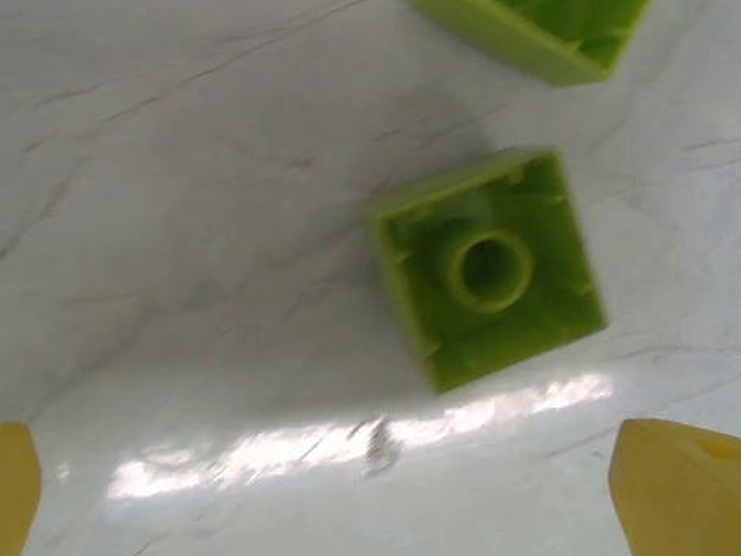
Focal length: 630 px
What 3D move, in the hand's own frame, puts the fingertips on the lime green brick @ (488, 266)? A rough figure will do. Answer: To bring the fingertips to the lime green brick @ (488, 266), the gripper must move 1 inch right, 1 inch up and 1 inch forward.
